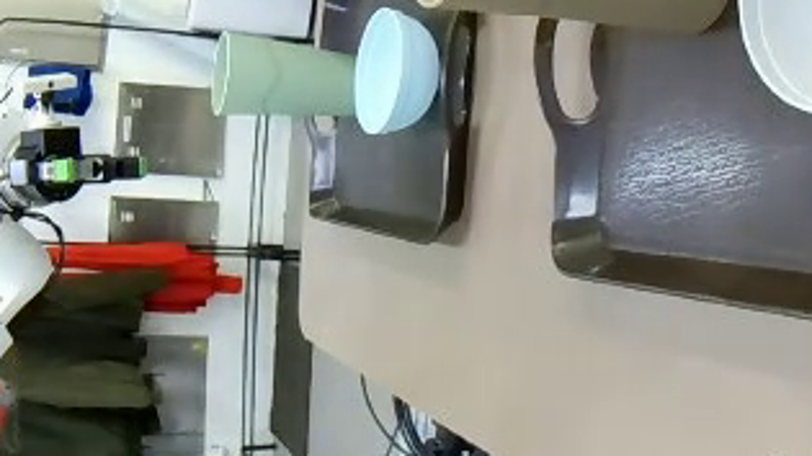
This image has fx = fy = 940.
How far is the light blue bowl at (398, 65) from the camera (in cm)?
79.8
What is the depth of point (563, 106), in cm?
64.9
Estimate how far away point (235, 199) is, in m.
4.49
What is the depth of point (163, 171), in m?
4.34
